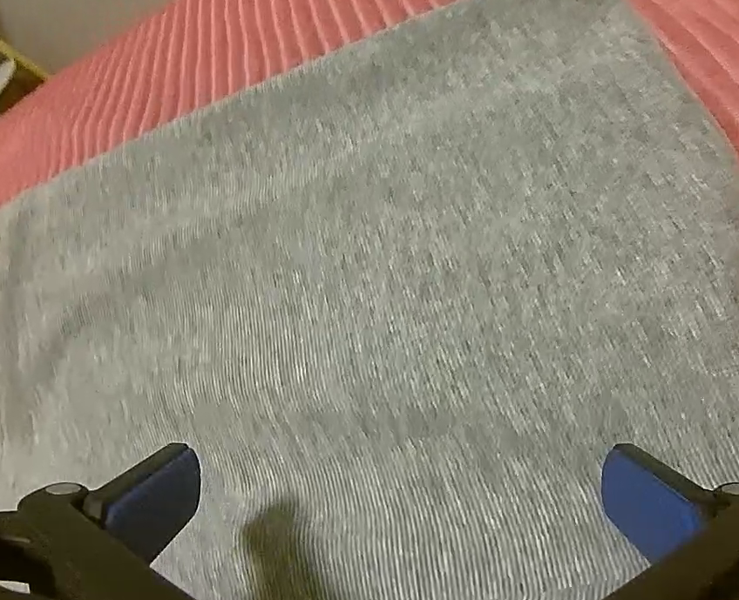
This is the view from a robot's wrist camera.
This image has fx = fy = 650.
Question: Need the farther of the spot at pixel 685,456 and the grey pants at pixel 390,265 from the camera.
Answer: grey pants at pixel 390,265

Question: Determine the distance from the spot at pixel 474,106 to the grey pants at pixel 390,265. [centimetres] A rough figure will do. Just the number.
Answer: 7

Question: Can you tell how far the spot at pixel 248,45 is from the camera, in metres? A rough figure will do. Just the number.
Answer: 0.41

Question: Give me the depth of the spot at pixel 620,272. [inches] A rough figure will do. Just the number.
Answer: 6

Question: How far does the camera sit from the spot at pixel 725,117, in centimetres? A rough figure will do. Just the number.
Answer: 19

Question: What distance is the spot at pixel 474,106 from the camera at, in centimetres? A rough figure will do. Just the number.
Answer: 22

